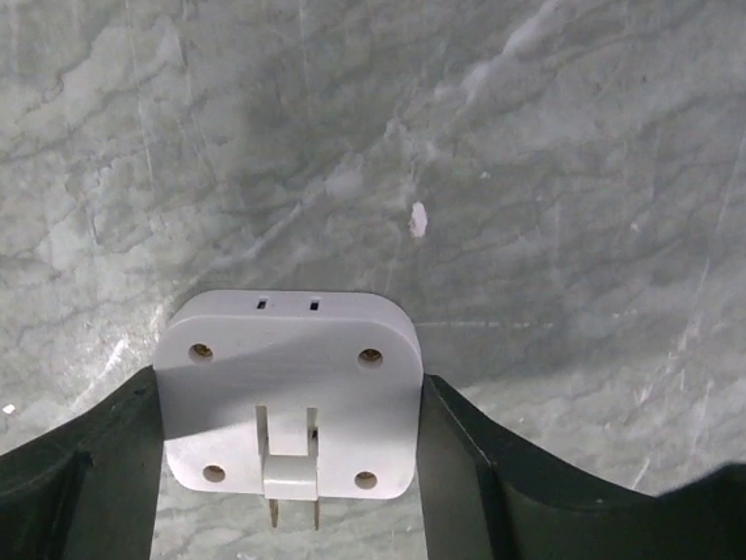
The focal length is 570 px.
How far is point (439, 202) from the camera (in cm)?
13.2
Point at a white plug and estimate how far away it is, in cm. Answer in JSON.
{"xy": [290, 370], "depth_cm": 13.3}
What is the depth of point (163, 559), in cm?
19.2
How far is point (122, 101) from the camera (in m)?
0.126
